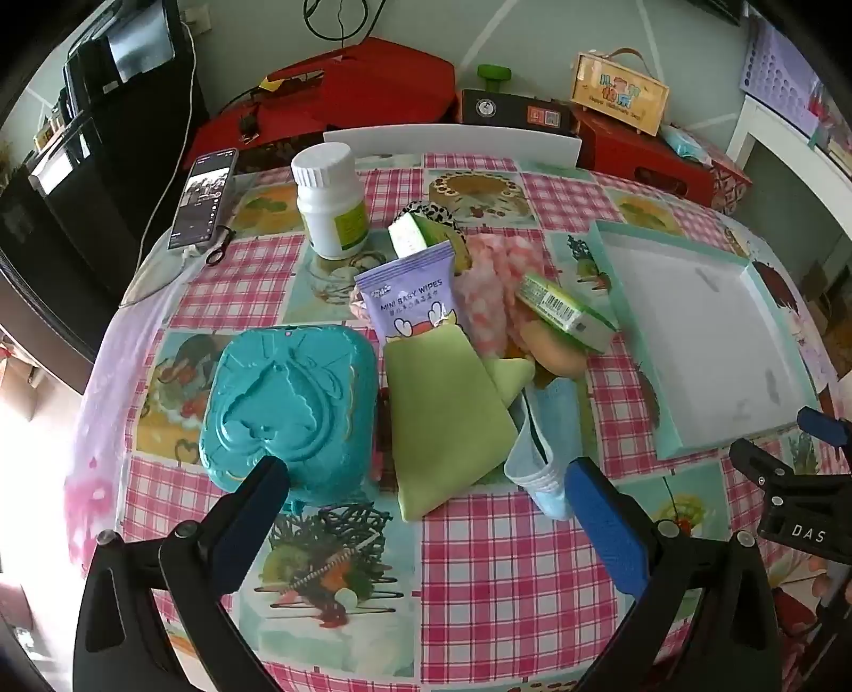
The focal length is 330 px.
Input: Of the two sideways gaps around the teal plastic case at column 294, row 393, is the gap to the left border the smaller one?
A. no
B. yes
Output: B
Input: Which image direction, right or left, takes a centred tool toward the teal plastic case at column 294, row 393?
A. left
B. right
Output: A
